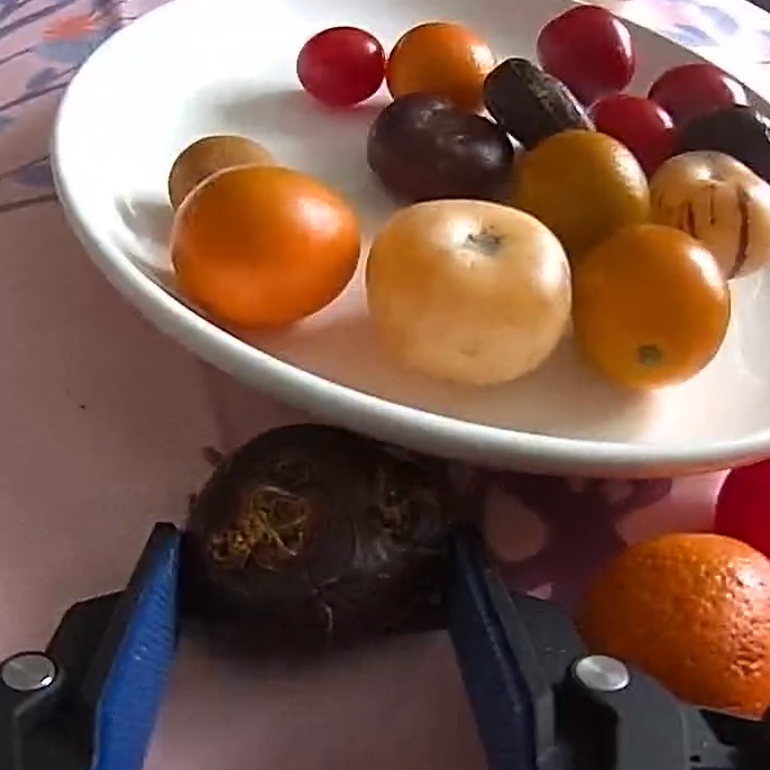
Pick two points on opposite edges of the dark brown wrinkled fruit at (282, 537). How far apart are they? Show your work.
True span: about 4.3 cm
Endpoints: (185, 531), (447, 548)
Span in the image = sqrt((447 - 185)^2 + (548 - 531)^2) = 263 px
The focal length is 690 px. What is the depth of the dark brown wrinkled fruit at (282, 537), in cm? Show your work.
Distance = focal length * true span / span in the image = 690 * 4.3 / 263 = 11.3 cm
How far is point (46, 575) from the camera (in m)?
0.12
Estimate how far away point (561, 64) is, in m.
0.23
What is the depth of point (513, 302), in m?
0.13
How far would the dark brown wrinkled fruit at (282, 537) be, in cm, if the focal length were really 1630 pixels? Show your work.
Distance = focal length * true span / span in the image = 1630 * 4.3 / 263 = 26.7 cm
